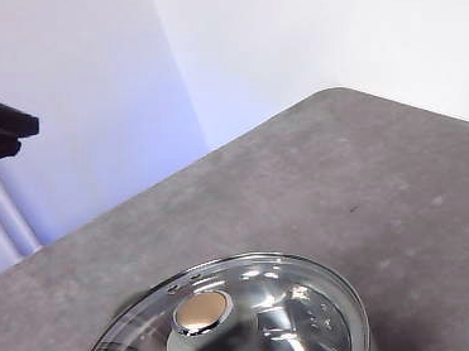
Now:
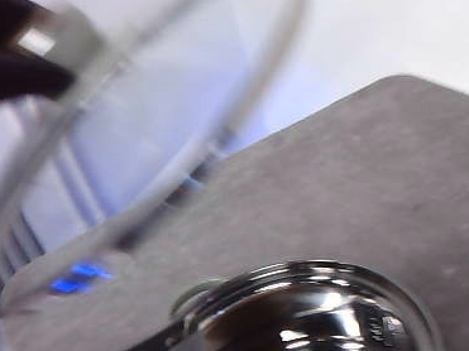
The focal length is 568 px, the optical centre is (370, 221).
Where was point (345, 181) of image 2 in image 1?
[284, 190]
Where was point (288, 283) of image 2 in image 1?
[227, 280]
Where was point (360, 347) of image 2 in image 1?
[299, 337]
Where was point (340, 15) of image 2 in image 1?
[272, 36]
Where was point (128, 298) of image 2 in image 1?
[74, 318]
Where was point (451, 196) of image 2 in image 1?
[384, 196]
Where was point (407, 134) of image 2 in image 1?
[341, 143]
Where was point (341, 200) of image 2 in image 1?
[281, 208]
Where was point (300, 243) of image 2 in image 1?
[242, 251]
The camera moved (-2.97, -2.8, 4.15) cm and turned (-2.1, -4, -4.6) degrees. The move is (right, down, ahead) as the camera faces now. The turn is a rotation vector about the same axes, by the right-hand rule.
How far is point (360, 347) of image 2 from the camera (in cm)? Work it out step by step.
In image 1: (299, 337)
Lens distortion: small
Without the rotation = (299, 337) rotated by (2.1, 4, 4.6) degrees = (331, 310)
Disparity in y = 310 − 347 = -37 px
Pixels from centre = 310 − 221 = 89 px
Depth = (focal length × move down − pixels from centre × move ahead) / disparity = (568 × (-2.8) − 89 × 4.15) / (-37) = (-1590.4 − 369.35) / (-37) = -1959.75 / (-37) = 53.0 cm
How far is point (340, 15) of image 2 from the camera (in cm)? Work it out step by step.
In image 1: (272, 36)
Lens distortion: small
Without the rotation = (272, 36) rotated by (2.1, 4, 4.6) degrees = (327, 9)
Disparity in x = 327 − 340 = -13 px
Pixels from centre = 327 − 370 = -43 px
Depth = (focal length × move right − pixels from centre × move ahead) / disparity = (568 × (-2.97) − (-43) × 4.15) / (-13) = (-1686.96 − (-178.45)) / (-13) = -1508.51 / (-13) = 116.0 cm
